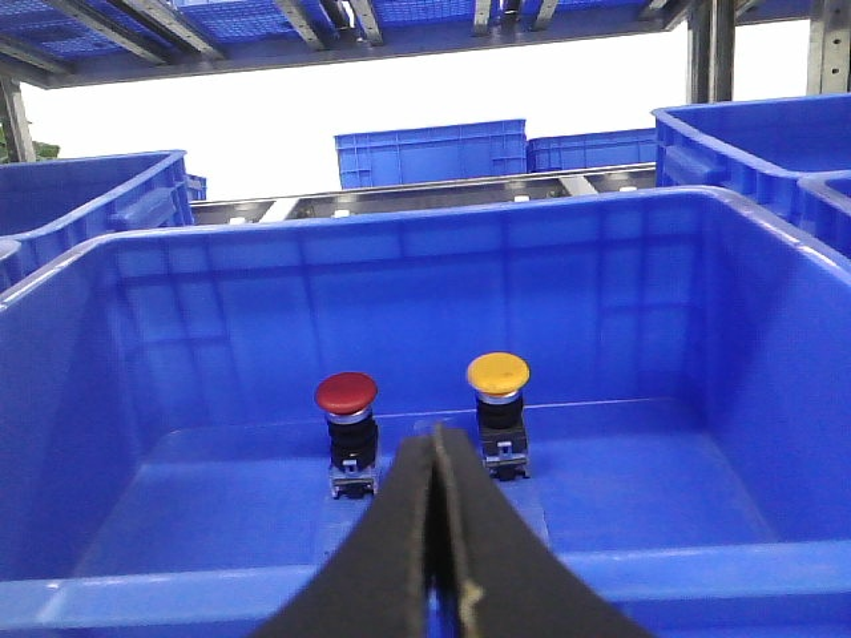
If the arm picks up the yellow button at column 497, row 372 and sets it down on the red domed plastic push-button at column 347, row 392, is its sideways motion in the image leftward?
=> yes
A horizontal scan of the image sees the red domed plastic push-button at column 347, row 392 before the yellow button at column 497, row 372. At which edge, left or right, does the scan finish?
=> right
